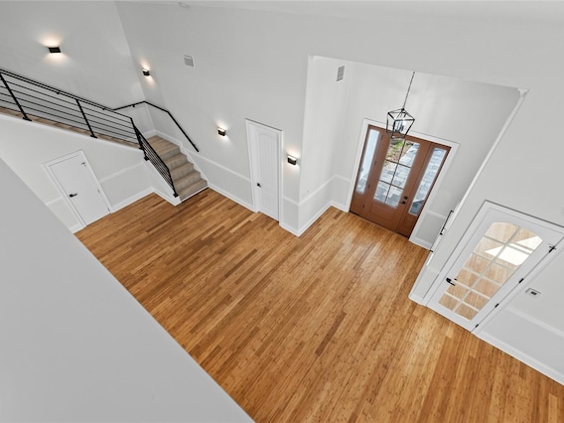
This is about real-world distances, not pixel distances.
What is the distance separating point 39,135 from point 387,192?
651cm

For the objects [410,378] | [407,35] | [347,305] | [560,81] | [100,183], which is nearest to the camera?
[560,81]

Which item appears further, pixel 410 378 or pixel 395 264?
pixel 395 264

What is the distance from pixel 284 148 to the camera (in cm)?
468

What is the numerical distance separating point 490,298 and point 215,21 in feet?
18.0

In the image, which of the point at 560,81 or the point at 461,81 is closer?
the point at 560,81

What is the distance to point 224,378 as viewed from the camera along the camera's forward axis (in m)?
3.59

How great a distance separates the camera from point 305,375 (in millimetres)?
3628

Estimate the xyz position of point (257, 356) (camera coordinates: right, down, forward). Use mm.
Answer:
(-339, 2033, 3807)

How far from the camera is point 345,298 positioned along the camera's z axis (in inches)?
178

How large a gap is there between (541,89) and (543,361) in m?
3.49

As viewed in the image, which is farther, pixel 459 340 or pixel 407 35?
pixel 459 340

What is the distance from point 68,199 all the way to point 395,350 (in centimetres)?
651

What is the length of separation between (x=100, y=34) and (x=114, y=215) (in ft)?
12.4

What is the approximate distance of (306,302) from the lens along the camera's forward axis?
4.47 m

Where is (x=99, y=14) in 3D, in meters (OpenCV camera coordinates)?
(-3.61, -3.90, 5.37)

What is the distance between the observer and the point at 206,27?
420cm

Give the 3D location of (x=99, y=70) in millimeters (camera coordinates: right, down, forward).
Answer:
(-3923, -3024, 5834)

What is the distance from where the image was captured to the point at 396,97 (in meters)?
4.38

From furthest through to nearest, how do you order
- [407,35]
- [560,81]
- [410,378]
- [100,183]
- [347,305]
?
[100,183]
[347,305]
[410,378]
[407,35]
[560,81]

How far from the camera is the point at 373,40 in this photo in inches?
112

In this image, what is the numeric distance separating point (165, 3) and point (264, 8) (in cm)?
211

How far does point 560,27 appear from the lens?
81.0 inches
